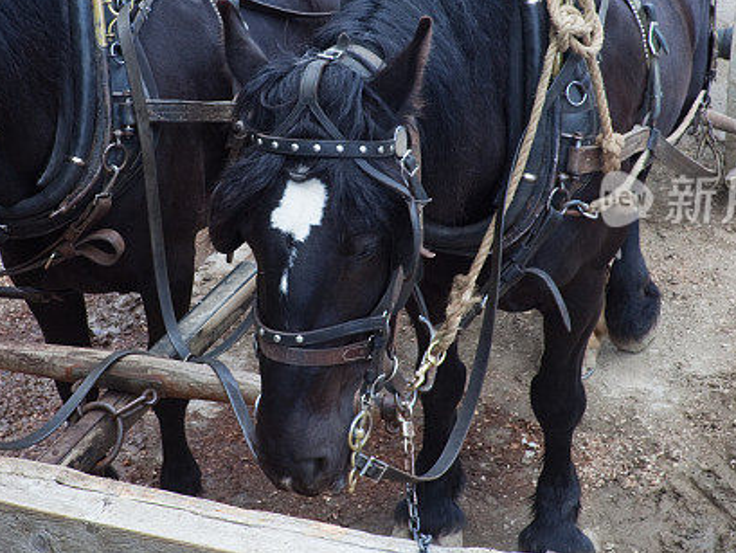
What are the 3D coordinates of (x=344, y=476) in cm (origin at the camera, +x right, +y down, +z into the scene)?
(-5, 39, 213)

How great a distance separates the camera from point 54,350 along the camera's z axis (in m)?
2.85

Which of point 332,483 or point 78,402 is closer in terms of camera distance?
point 332,483

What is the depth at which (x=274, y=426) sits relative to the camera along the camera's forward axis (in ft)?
6.77

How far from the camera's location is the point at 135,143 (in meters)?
2.62

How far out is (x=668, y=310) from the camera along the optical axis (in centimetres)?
430

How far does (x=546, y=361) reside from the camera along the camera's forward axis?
2997 millimetres

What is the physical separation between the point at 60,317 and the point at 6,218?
733mm

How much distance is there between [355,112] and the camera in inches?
74.3

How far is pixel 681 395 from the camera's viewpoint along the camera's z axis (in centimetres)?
384

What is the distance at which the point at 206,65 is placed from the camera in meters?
2.88

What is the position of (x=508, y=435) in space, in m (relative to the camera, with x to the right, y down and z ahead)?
(0.46, 0.52, 3.66)

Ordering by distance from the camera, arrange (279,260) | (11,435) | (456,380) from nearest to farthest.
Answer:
(279,260)
(456,380)
(11,435)

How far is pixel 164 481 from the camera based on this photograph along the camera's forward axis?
319 centimetres

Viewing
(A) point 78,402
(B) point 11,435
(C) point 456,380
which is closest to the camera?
(A) point 78,402

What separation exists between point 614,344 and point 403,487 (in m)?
1.12

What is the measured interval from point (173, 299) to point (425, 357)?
1.02 metres

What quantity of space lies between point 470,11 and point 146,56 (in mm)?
917

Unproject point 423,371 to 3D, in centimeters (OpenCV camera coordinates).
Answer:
(11, 19, 224)

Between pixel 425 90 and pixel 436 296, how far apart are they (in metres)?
0.70

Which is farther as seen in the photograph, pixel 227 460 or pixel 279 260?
pixel 227 460

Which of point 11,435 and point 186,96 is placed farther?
point 11,435

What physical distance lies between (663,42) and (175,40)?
1297mm
